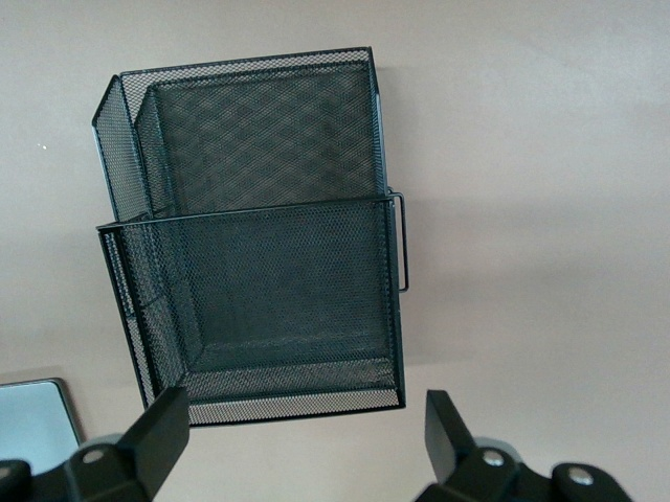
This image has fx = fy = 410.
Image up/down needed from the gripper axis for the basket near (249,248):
Up.
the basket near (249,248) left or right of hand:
Left.
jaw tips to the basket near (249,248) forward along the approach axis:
33.5 centimetres.
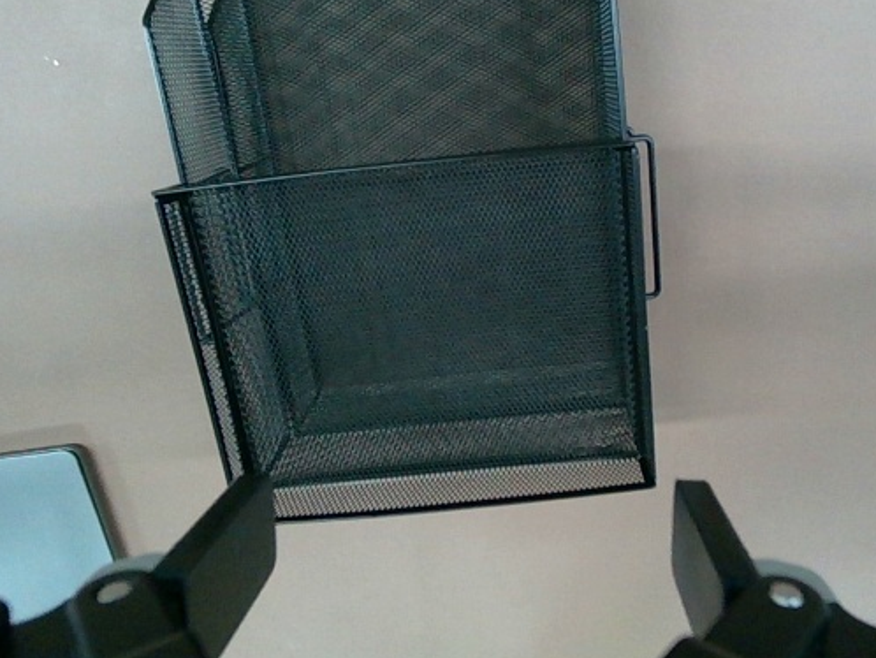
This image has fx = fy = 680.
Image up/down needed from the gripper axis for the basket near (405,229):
Up.
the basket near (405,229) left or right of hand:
Left.
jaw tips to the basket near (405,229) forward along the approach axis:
34.6 centimetres.
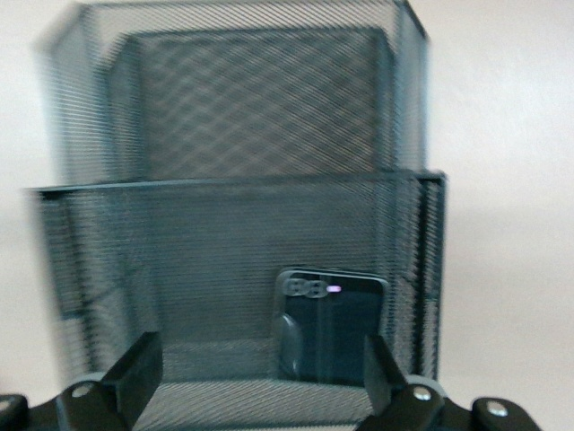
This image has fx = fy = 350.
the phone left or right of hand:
Right.
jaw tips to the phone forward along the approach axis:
6.7 centimetres.
